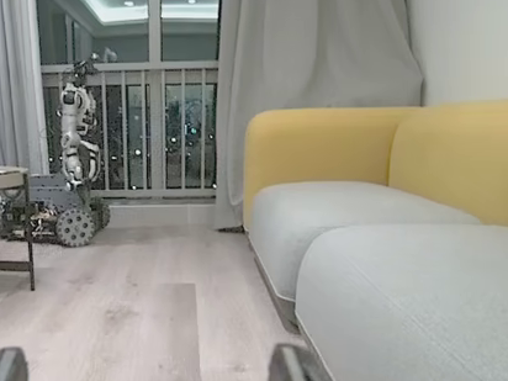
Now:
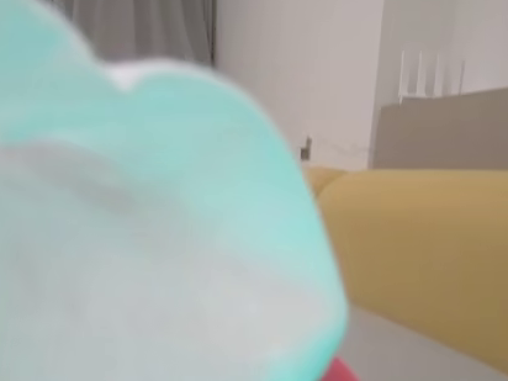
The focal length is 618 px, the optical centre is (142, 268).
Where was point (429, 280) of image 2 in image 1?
out of view
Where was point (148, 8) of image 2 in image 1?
out of view
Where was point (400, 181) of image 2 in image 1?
out of view
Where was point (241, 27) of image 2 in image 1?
out of view
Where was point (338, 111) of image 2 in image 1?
out of view
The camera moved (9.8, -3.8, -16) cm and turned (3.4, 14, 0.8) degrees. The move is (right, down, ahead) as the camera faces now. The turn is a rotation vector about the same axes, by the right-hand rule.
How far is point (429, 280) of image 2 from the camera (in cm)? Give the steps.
Same point in image 1: out of view, so can't triangulate
Depth by eye ~ 132.2 cm
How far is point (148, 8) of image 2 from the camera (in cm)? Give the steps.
Same point in image 1: out of view, so can't triangulate
Depth by eye ~ 376.8 cm
